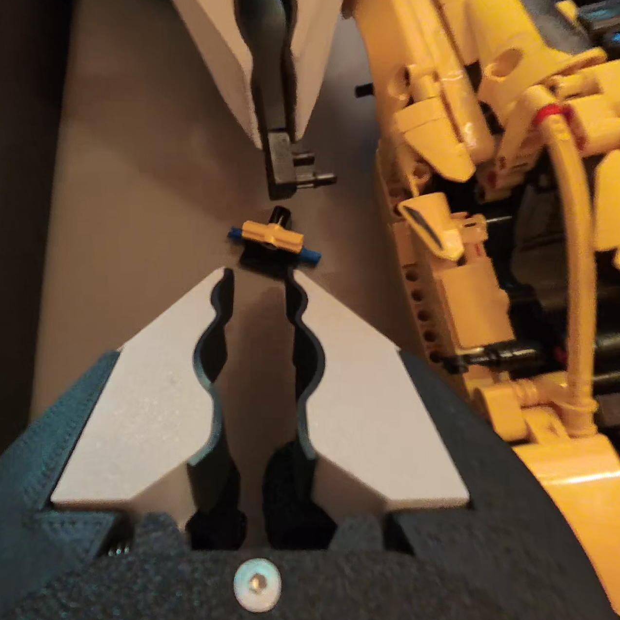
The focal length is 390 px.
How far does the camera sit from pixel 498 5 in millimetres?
123

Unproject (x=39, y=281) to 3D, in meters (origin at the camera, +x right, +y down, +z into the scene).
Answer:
(-0.120, -0.012, 0.160)

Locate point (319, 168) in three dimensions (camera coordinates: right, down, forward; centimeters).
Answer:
(0.2, -6.3, 17.7)

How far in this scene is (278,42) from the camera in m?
0.194

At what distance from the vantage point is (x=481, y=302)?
0.398 feet

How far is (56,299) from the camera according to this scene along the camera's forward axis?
0.529 feet

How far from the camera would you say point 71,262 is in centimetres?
16.5

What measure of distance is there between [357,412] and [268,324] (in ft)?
0.282

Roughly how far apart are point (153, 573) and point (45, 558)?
0.70 inches

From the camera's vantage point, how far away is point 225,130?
0.182 meters

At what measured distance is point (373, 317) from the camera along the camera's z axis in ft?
0.529

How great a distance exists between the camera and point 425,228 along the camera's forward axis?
125 mm

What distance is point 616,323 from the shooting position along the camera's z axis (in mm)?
118

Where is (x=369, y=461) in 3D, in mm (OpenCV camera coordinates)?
(10, 27, 71)

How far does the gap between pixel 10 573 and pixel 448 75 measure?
160 millimetres
